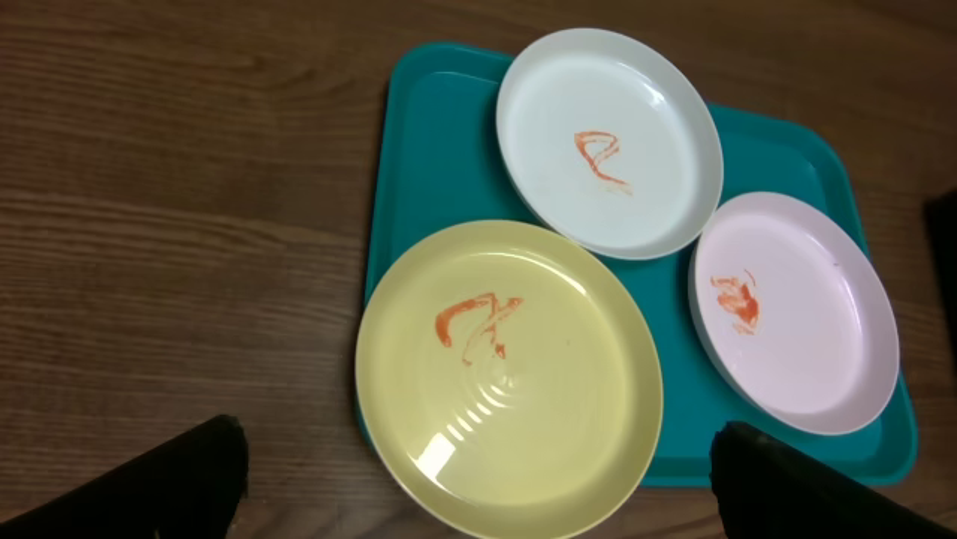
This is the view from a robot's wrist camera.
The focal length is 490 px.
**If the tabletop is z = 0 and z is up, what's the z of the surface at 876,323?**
17 mm

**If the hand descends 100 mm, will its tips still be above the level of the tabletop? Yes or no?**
Yes

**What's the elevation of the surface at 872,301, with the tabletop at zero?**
19 mm

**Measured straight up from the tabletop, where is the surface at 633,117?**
17 mm

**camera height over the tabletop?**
294 mm

